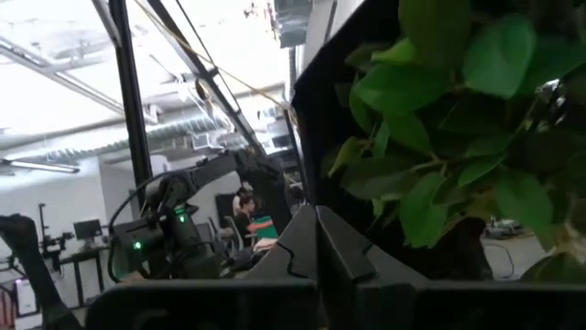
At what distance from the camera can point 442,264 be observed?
27.9 cm

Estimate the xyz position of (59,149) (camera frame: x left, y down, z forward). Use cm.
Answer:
(319.2, -24.0, 400.1)

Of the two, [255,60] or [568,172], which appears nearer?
[568,172]

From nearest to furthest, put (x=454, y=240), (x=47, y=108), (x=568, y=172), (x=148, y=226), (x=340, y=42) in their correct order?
1. (x=568, y=172)
2. (x=340, y=42)
3. (x=454, y=240)
4. (x=148, y=226)
5. (x=47, y=108)

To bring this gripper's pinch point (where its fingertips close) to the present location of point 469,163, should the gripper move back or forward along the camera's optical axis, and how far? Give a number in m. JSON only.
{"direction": "forward", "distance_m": 0.041}

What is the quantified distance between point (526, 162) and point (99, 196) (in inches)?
197.30

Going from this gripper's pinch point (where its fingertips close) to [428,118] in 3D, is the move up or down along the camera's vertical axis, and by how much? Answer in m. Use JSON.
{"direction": "up", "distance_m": 0.045}

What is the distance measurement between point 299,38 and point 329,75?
3553mm

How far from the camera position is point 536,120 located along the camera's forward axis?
0.450ft

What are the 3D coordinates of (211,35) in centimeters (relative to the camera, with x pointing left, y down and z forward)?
(85.6, -143.6, 318.0)

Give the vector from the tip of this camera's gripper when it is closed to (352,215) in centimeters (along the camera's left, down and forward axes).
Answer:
(-3.8, 2.0, 12.5)

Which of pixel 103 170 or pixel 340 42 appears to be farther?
pixel 103 170

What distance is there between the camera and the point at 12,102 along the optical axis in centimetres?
321.0

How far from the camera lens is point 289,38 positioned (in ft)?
11.245

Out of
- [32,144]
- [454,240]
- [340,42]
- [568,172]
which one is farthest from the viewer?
[32,144]

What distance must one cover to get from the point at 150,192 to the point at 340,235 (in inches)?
19.40

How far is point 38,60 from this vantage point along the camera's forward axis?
279.0 centimetres

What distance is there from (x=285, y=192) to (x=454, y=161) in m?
0.567

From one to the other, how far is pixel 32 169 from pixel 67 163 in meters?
0.396

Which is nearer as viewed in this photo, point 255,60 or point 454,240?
point 454,240

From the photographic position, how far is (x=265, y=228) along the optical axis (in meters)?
1.260

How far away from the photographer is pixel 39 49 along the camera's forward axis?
2.707m

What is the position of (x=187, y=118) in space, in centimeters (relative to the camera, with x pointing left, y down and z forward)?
(149.3, -70.1, 423.5)

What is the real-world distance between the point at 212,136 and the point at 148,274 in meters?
4.097

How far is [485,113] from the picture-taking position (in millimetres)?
147

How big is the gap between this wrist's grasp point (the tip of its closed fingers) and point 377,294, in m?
0.057

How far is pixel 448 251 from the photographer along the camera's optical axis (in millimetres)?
278
